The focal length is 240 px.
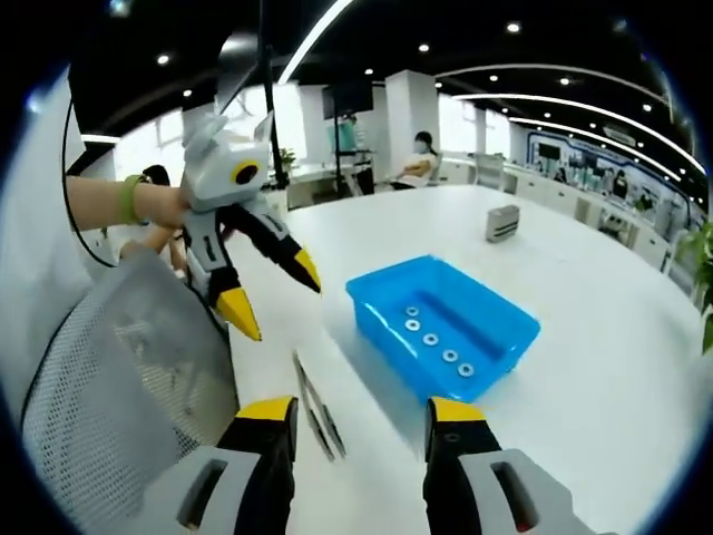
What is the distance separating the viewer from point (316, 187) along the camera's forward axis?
8.724 feet

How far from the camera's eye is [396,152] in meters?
3.769

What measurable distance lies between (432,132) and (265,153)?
4501 mm

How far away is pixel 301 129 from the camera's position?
3424mm

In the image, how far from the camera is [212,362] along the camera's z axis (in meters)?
0.212

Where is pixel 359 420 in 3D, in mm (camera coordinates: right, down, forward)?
(0, 108, 169)

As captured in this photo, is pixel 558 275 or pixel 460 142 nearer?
pixel 558 275

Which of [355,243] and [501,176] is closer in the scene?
[355,243]

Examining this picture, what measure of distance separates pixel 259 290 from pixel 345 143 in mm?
1713

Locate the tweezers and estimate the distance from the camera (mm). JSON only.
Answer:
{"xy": [325, 414], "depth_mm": 173}

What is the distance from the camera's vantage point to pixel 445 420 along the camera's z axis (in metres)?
0.080

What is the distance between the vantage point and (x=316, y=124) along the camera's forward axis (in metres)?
3.496

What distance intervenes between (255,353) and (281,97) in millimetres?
4506

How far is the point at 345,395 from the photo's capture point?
0.191 meters

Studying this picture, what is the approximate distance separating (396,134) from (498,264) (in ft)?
13.873

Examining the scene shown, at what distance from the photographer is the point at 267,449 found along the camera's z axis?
0.197 ft

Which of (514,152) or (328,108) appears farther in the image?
(514,152)

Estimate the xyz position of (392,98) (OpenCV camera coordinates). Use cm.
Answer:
(61.0, -340.1, 320.8)
